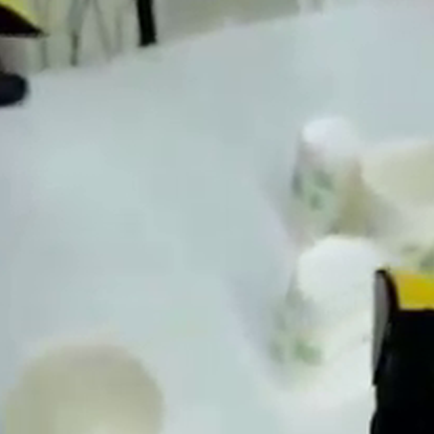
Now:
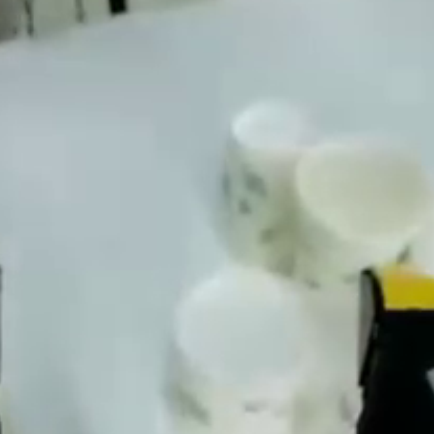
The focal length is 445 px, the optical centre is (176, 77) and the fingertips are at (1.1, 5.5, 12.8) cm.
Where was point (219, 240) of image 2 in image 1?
[288, 233]
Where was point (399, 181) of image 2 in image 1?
out of view
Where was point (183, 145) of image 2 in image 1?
[245, 155]
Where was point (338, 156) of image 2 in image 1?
[397, 153]
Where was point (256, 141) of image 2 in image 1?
[330, 144]
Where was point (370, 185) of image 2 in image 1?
[427, 174]
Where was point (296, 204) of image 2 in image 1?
[364, 192]
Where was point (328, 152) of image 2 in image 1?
[387, 150]
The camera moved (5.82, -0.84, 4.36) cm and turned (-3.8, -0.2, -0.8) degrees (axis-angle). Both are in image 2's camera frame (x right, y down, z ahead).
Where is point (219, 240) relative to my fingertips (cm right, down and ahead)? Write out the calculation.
In image 1: (288, 233)
Lens distortion: too large to triangulate
Depth ≈ 28.1 cm
Right of the camera ≈ 2.8 cm
Down from the camera ≈ 10.8 cm
From the fingertips = (right, down, depth) - fingertips = (2.8, 10.8, 28.1) - (1.1, 5.5, 12.8) = (1.7, 5.3, 15.3) cm
Between the fingers? no
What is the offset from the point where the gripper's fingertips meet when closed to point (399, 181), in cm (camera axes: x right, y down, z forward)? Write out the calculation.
In image 1: out of view, so can't triangulate
Depth ≈ 20.3 cm
Right of the camera ≈ 11.4 cm
Down from the camera ≈ 5.3 cm
From the fingertips = (right, down, depth) - fingertips = (11.4, 5.3, 20.3) - (1.1, 5.5, 12.8) = (10.3, -0.2, 7.5) cm
Between the fingers? no
